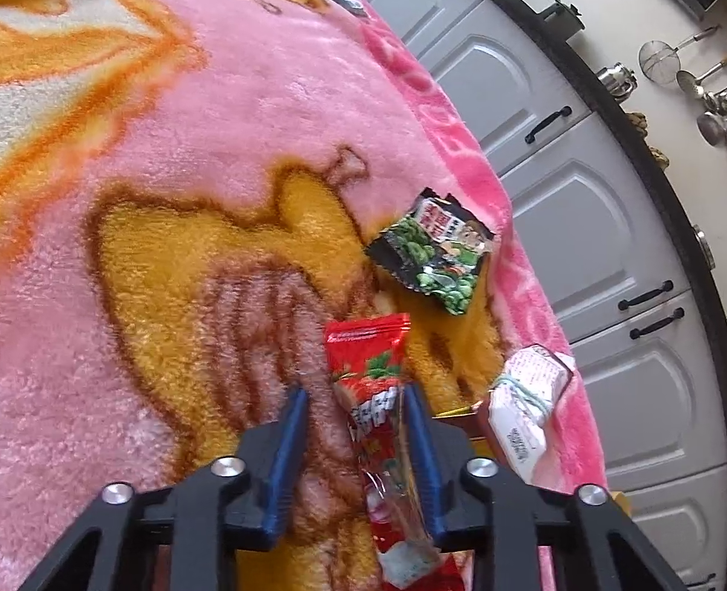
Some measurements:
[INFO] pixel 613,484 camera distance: 63.7 cm
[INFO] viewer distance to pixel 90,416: 7.4 cm
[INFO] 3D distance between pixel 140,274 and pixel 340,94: 17.4 cm
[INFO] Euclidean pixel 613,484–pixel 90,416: 95.3 cm
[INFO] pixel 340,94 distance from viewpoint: 21.2 cm
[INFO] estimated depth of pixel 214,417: 9.6 cm
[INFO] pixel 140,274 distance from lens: 9.9 cm
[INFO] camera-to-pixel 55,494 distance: 5.9 cm
